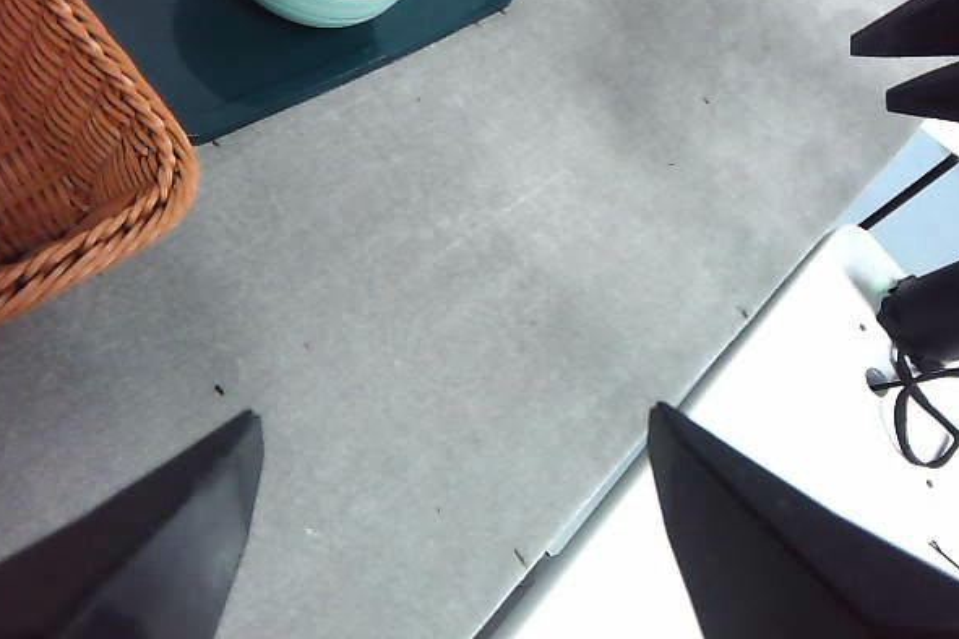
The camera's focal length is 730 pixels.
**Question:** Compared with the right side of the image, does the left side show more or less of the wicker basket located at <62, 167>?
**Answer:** more

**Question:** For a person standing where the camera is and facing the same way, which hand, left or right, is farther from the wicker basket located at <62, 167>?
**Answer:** right

